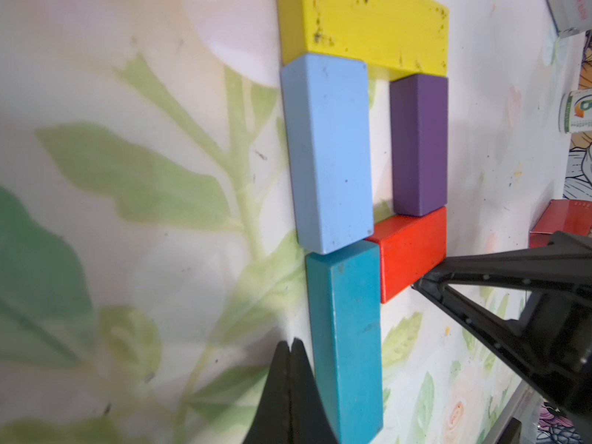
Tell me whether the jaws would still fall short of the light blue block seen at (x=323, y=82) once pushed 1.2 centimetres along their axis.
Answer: Yes.
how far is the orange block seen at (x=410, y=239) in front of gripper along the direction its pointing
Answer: Approximately 4.0 centimetres.
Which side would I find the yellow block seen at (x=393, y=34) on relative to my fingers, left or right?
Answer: Right.
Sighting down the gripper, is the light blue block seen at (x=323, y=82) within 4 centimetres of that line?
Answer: No.
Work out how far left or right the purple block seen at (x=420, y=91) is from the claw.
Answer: 5.7 centimetres right.
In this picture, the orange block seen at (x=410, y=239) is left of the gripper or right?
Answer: Right.
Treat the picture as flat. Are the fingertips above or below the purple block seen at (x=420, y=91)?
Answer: Below.
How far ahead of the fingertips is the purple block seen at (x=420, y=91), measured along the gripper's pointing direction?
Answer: Approximately 6.1 centimetres.
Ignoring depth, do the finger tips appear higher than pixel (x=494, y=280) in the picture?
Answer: No.
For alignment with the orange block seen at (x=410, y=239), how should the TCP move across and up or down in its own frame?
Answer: 5.7 centimetres right; 2.4 centimetres up.
